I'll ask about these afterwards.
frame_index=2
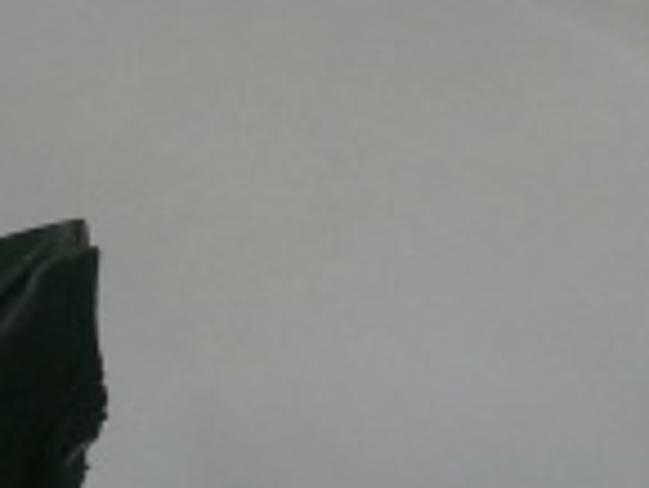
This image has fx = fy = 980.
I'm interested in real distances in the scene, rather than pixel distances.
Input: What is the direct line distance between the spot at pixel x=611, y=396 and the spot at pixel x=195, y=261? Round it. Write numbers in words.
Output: Ten centimetres
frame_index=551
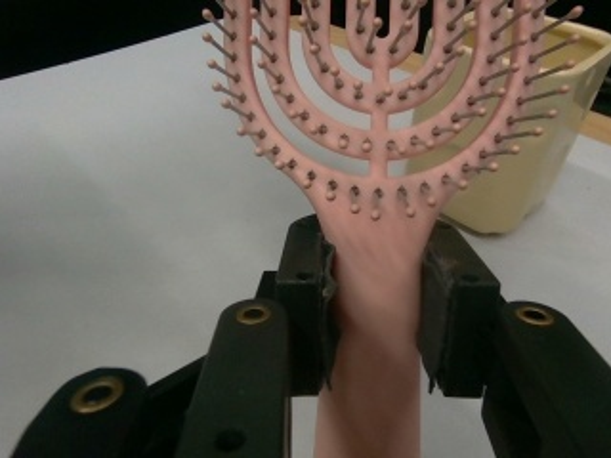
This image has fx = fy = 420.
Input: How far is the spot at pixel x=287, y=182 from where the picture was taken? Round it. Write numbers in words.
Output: Thirty centimetres
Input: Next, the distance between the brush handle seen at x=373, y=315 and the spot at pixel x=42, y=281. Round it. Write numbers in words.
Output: Twenty-three centimetres
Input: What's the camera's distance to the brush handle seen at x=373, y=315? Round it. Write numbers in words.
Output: Eight centimetres
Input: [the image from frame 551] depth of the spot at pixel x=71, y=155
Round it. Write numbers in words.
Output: Thirty-three centimetres
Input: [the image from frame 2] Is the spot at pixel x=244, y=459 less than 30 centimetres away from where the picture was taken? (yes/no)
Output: Yes
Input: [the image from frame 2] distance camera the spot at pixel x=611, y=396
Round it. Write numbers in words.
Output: Nineteen centimetres
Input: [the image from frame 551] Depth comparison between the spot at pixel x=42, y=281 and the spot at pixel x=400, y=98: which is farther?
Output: The spot at pixel x=42, y=281
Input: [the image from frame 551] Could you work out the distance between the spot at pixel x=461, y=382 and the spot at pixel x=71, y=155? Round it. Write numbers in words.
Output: Thirty-four centimetres
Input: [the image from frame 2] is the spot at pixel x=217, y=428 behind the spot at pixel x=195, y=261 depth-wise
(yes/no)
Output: No
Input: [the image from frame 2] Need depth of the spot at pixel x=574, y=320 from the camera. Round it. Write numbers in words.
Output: Twenty-one centimetres
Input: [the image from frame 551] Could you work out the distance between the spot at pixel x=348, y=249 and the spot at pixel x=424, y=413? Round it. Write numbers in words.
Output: Fourteen centimetres
